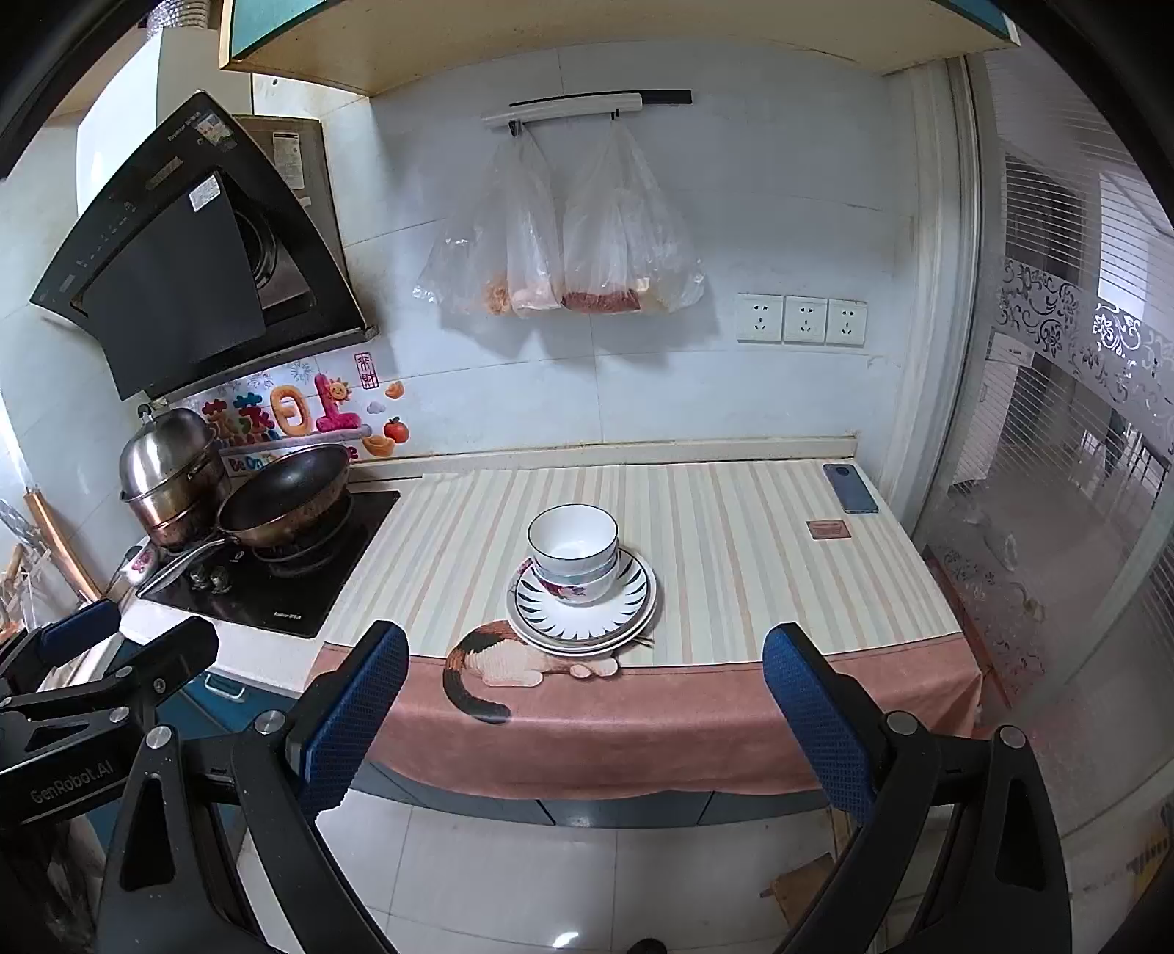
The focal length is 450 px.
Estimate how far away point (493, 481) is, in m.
0.922
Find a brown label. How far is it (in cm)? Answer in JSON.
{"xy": [821, 528], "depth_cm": 69.8}
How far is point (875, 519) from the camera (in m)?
0.691
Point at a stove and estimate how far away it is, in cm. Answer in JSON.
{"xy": [287, 588], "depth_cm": 69.6}
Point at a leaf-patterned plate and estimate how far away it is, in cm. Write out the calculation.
Position in the image: (560, 627)
Edge pixels: (507, 613), (657, 594)
Span in pixels = sqrt((657 - 507)^2 + (613 - 594)^2) = 151 px
Real span ≈ 20.0 cm
Distance from the camera = focal length * real span / span in pixels = 450 * 20.0 / 151 = 59.6 cm
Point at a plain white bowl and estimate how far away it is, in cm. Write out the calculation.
Position in the image: (572, 538)
Edge pixels: (530, 544), (617, 534)
Span in pixels = sqrt((617 - 530)^2 + (544 - 534)^2) = 88 px
Real span ≈ 11.3 cm
Distance from the camera = focal length * real span / span in pixels = 450 * 11.3 / 88 = 57.8 cm
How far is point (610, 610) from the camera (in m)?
0.587
